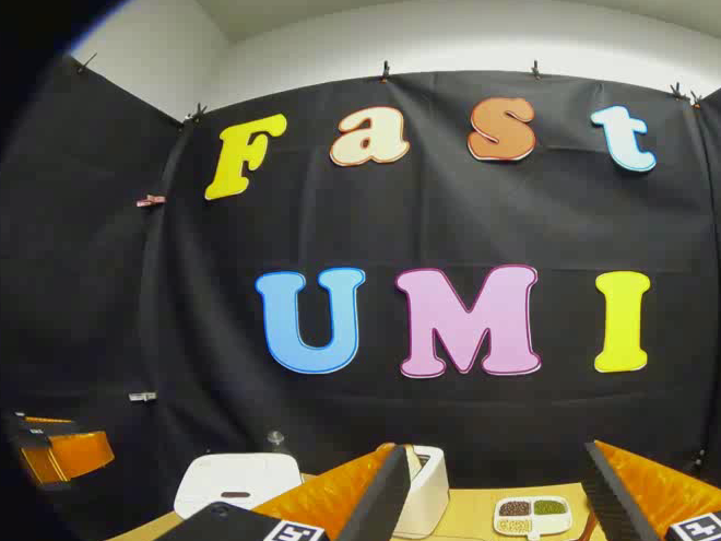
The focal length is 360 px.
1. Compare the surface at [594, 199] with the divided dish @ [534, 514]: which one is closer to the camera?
the divided dish @ [534, 514]
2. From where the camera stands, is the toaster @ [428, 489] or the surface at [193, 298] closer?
the toaster @ [428, 489]
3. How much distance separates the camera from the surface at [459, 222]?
about 880 mm
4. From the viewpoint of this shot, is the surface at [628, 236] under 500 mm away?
nope
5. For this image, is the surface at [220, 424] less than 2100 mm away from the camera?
yep
